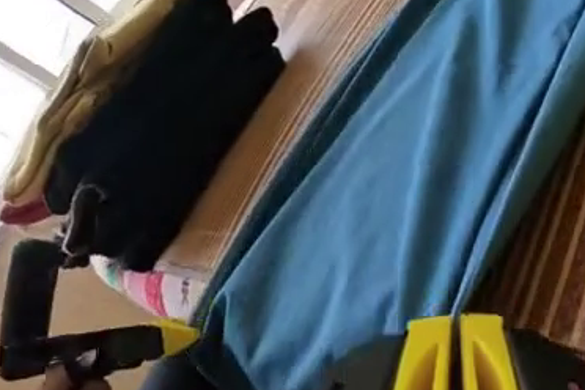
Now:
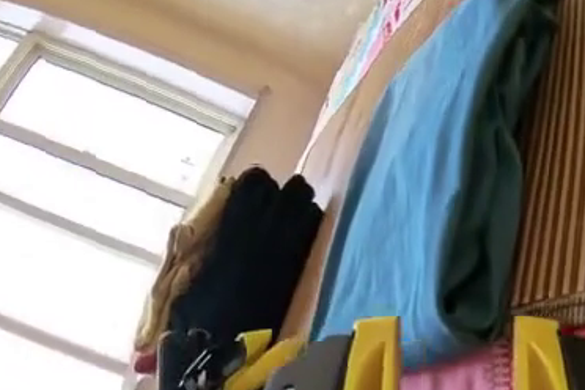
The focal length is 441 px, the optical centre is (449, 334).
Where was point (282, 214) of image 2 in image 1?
[231, 54]
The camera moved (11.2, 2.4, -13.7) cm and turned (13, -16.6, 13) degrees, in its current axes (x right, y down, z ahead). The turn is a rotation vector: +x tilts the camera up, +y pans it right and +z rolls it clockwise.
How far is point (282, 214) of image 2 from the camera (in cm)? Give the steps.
Same point in image 1: (231, 54)
Lens distortion: too large to triangulate
Depth: about 75.5 cm
